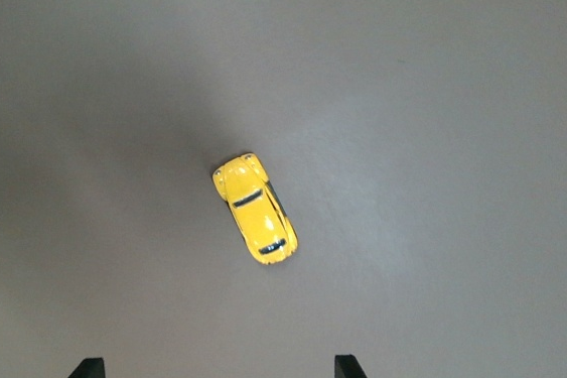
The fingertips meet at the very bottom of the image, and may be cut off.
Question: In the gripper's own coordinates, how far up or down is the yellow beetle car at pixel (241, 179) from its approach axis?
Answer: 7cm up

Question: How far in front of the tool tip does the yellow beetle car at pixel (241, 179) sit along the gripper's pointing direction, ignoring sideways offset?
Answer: about 18cm

